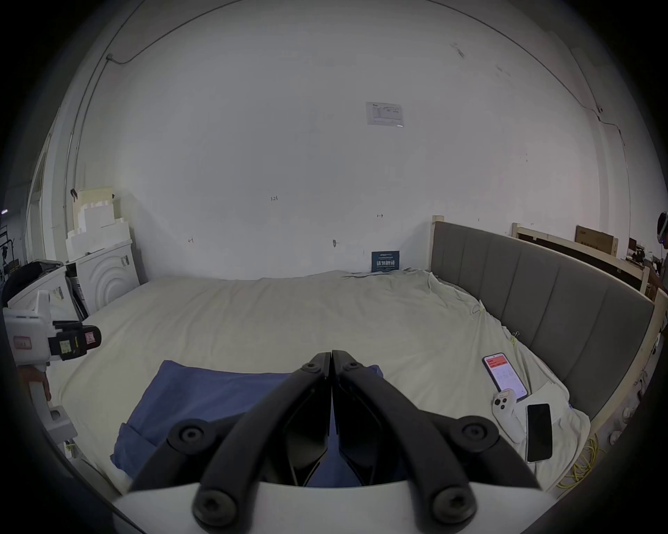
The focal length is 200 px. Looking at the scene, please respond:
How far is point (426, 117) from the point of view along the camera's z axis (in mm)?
911

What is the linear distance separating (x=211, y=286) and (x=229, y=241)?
307mm

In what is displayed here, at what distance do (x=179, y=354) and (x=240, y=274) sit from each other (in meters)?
0.776

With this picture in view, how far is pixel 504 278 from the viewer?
1.623 feet

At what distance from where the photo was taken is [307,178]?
1033 mm

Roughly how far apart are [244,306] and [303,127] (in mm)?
1002

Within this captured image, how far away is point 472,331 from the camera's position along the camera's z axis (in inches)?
19.67

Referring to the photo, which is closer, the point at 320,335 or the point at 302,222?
the point at 320,335

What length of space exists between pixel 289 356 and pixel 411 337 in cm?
35.6

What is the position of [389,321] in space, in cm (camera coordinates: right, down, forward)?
(18.6, 18.1, 63.6)

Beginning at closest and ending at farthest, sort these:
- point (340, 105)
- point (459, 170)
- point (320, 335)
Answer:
point (320, 335) → point (340, 105) → point (459, 170)

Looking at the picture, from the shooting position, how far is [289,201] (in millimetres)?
1070

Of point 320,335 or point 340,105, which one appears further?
point 340,105

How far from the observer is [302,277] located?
113.4 cm

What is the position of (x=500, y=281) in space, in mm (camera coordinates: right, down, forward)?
(564, 47, 518)

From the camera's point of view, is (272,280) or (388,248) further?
(388,248)

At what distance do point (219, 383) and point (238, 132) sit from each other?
1267mm

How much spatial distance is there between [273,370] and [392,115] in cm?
135.4

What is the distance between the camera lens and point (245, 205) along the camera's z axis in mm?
1067

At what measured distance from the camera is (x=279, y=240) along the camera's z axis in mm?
1133

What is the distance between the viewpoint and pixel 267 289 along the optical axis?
956 millimetres

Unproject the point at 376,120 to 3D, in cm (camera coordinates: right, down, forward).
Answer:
(24.4, -85.8, 92.9)

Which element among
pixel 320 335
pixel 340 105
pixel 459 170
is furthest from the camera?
pixel 459 170
